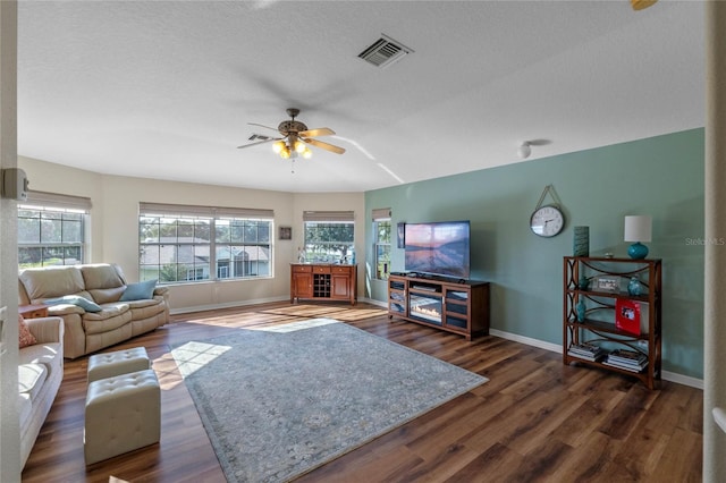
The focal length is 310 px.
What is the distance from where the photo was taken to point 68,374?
10.5ft

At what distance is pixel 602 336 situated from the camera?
331 centimetres

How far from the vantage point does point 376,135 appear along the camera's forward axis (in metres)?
3.75

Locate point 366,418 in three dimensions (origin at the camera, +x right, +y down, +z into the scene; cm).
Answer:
(3, 139, 245)

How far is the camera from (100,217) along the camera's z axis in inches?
201

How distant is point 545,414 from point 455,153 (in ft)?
10.0

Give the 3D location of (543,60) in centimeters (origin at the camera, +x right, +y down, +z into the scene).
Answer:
(127, -127, 219)

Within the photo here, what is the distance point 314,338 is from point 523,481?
117 inches

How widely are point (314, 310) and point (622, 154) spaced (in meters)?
5.18

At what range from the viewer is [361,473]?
1901mm

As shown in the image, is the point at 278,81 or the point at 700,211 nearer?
the point at 278,81

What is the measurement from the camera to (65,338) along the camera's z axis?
353cm

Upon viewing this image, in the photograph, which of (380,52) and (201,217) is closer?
(380,52)

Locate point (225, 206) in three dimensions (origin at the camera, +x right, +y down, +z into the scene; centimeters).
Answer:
(-275, -69, 624)

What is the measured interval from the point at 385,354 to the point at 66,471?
9.18 ft

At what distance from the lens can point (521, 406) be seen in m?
2.64

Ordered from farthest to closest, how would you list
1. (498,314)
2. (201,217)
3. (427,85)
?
(201,217)
(498,314)
(427,85)

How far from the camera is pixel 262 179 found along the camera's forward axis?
5.82 metres

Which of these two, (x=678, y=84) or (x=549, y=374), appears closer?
(x=678, y=84)

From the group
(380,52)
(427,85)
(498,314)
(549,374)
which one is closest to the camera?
(380,52)

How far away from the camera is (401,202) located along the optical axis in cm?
609

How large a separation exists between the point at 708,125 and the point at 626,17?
1319 mm

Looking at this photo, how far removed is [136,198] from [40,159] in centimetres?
131
